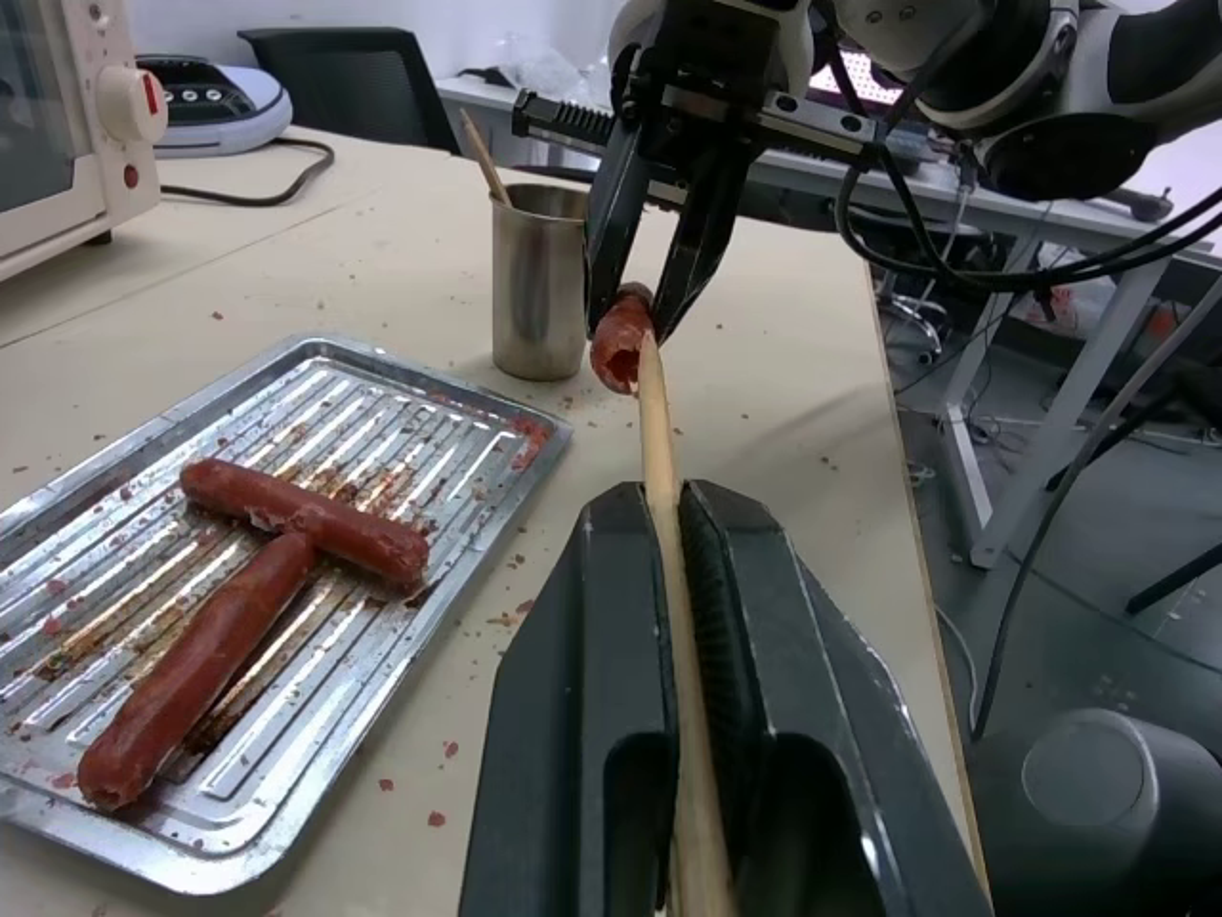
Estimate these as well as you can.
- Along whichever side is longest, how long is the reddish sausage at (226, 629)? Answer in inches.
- 3.7 inches.
